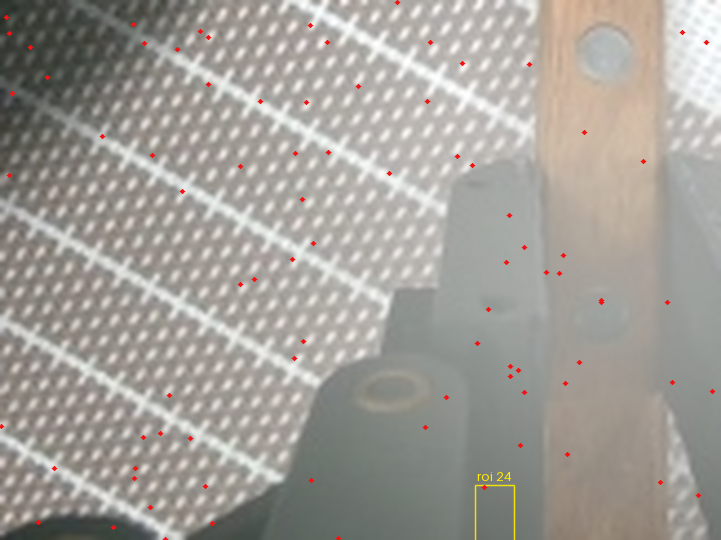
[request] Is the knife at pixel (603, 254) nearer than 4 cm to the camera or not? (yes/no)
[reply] no
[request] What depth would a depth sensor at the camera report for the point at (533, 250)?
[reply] 7.9 cm
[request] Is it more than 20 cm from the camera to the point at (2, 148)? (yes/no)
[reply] no
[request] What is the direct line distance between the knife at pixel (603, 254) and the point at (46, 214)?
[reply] 7.3 cm
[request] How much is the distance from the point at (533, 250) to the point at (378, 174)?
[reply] 4.3 cm
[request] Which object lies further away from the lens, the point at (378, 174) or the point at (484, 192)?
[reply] the point at (378, 174)
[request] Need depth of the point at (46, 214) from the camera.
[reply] 12.9 cm
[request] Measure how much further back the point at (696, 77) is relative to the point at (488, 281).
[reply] 3.4 cm
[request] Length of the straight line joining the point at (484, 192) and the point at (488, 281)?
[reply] 1.9 cm
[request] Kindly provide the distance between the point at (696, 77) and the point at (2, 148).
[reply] 8.7 cm
